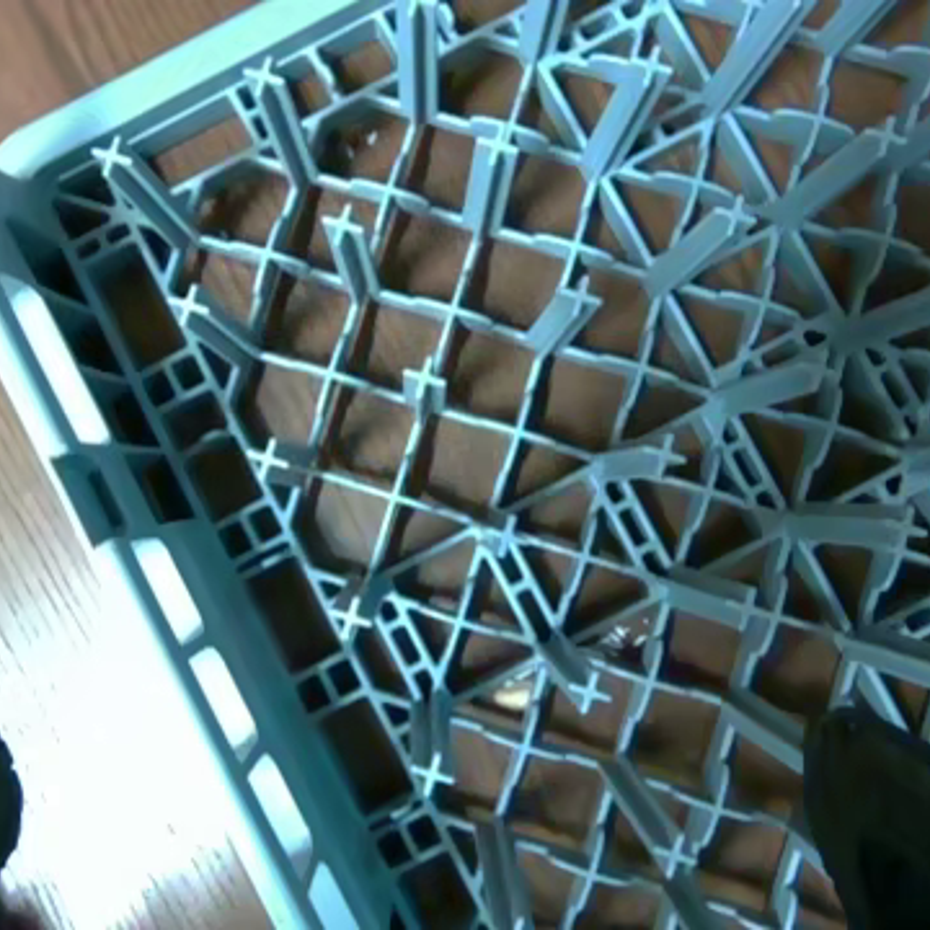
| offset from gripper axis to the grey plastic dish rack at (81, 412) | Left by 10 centimetres and down by 3 centimetres. |
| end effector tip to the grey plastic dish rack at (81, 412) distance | 20 centimetres. |
